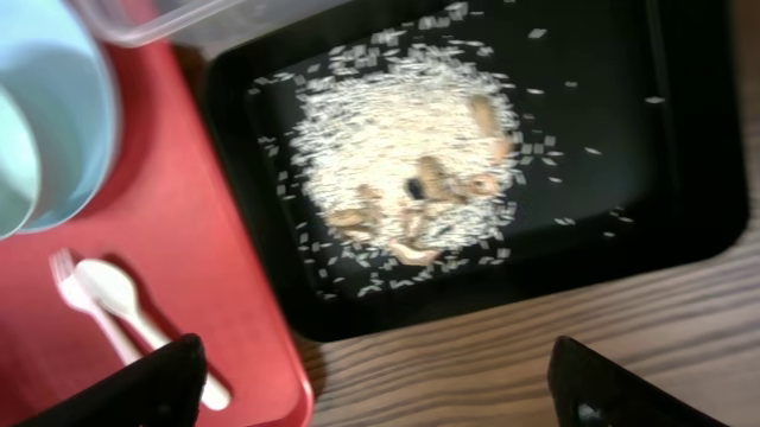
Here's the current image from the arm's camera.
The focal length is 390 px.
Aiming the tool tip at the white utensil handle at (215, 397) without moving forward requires 131 millimeters left and 193 millimeters down.
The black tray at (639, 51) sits 219 millimeters from the camera.
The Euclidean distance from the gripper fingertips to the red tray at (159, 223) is 252 millimeters.
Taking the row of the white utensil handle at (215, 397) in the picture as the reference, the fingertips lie above it.
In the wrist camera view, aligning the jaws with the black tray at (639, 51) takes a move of 150 millimeters right and 65 millimeters up.
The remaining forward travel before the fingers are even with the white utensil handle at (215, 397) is 146 millimeters.
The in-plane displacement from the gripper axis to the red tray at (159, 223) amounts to 163 millimeters left and 55 millimeters down.
